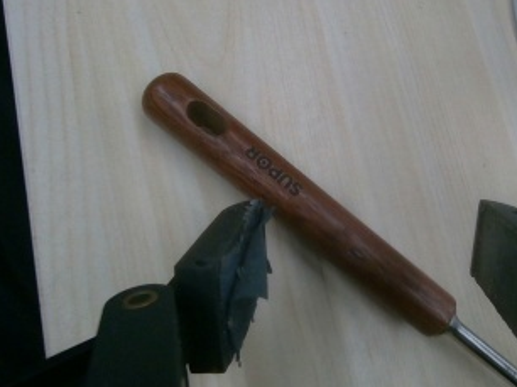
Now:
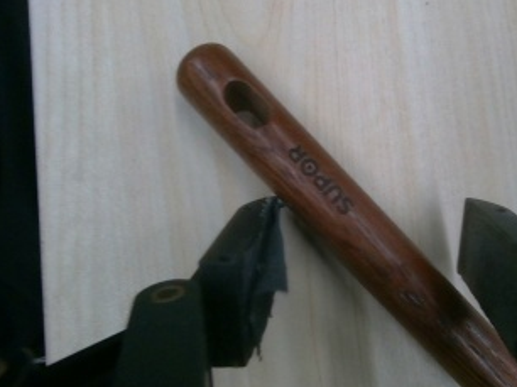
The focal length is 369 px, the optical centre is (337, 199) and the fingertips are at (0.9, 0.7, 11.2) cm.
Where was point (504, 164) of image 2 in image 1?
[417, 146]
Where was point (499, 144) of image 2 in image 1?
[411, 132]
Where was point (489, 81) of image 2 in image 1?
[397, 88]
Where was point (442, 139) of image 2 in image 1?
[369, 130]
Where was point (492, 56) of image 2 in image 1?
[397, 70]
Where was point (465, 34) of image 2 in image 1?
[376, 55]
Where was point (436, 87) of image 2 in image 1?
[360, 93]
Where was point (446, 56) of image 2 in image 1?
[364, 70]
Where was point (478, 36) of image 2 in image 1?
[385, 56]
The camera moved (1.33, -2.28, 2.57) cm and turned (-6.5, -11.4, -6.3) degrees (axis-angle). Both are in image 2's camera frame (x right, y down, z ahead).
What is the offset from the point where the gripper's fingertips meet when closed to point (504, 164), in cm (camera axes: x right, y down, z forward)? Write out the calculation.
Match in image 1: (417, 146)
Lens distortion: small
With the camera's turn undone = (417, 146) rotated by (6.5, 11.4, 6.3) degrees = (510, 111)
Shift in y = 111 - 164 = -53 px
Pixels from centre = 111 - 199 = -88 px
Depth = (focal length × move down - pixels from centre × move ahead) / shift = (369 × (-2.28) - (-88) × 2.57) / (-53) = (-841.32 - (-226.16)) / (-53) = -615.16 / (-53) = 11.6 cm
Right of the camera = (x - centre x) × depth / focal length = (504 - 337) × 11.6 / 369 = 5.2 cm
Down from the camera = (y - centre y) × depth / focal length = (164 - 199) × 11.6 / 369 = -1.1 cm
Offset = (right, down, depth) - fingertips = (5.2, -1.1, 11.6) - (0.9, 0.7, 11.2) = (4.3, -1.8, 0.4) cm
Between the fingers? maybe
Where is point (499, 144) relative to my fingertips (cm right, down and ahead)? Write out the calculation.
Match in image 1: (411, 132)
Lens distortion: small
With the camera's turn undone = (411, 132) rotated by (6.5, 11.4, 6.3) degrees = (505, 95)
Shift in y = 95 - 144 = -49 px
Pixels from centre = 95 - 199 = -104 px
Depth = (focal length × move down - pixels from centre × move ahead) / shift = (369 × (-2.28) - (-104) × 2.57) / (-49) = (-841.32 - (-267.28)) / (-49) = -574.04 / (-49) = 11.7 cm
Right of the camera = (x - centre x) × depth / focal length = (499 - 337) × 11.7 / 369 = 5.1 cm
Down from the camera = (y - centre y) × depth / focal length = (144 - 199) × 11.7 / 369 = -1.7 cm
Offset = (right, down, depth) - fingertips = (5.1, -1.7, 11.7) - (0.9, 0.7, 11.2) = (4.2, -2.4, 0.5) cm
Between the fingers? no
